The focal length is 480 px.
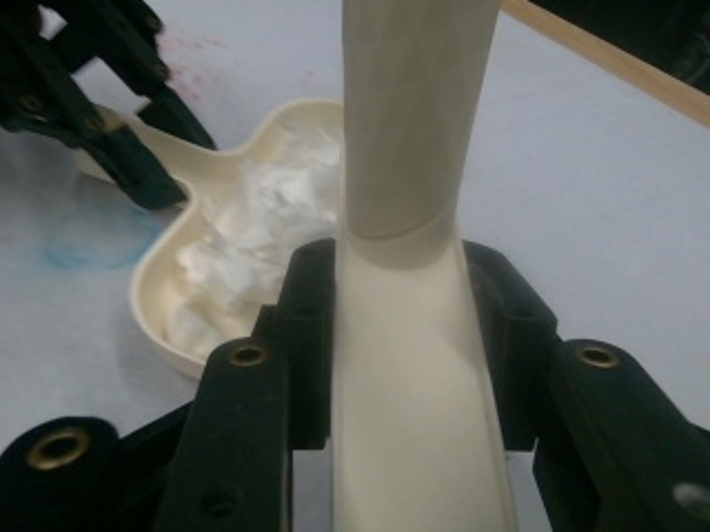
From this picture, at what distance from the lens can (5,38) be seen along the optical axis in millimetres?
170

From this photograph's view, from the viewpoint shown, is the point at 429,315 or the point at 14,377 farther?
the point at 14,377

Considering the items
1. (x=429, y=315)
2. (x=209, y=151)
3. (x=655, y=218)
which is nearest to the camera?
(x=429, y=315)

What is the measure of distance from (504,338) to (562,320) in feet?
0.49

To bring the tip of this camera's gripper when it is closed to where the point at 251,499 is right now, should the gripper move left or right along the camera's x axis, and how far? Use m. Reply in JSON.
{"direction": "left", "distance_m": 0.019}

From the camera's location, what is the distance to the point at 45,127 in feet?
0.59

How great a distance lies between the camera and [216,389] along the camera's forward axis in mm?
65

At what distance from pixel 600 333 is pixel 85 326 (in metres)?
0.21

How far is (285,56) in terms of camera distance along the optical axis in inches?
14.08

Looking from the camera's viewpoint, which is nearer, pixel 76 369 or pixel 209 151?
pixel 76 369

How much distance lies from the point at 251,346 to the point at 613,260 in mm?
223

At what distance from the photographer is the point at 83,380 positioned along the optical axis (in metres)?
0.17

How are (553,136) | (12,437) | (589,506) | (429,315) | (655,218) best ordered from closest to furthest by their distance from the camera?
(589,506), (429,315), (12,437), (655,218), (553,136)

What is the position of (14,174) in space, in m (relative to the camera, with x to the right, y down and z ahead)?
(-0.175, -0.047, 0.246)

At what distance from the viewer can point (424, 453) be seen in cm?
7.1

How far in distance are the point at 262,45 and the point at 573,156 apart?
0.785 ft

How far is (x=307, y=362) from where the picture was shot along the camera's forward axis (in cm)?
7.8

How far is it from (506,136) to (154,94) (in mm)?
210

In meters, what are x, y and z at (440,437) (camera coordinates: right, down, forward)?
(0.013, 0.026, 0.073)

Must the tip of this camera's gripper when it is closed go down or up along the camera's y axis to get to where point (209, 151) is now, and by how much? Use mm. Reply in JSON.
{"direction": "up", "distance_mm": 60}

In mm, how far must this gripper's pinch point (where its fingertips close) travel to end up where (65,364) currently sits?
137

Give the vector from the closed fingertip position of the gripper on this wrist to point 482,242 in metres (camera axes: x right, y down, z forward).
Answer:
(0.055, -0.018, 0.129)

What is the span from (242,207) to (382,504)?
0.16 metres

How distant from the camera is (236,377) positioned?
67 mm

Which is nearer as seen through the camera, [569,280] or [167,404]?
[167,404]

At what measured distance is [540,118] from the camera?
12.95 inches

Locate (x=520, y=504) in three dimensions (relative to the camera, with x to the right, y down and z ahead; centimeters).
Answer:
(5.4, 7.9, 15.8)
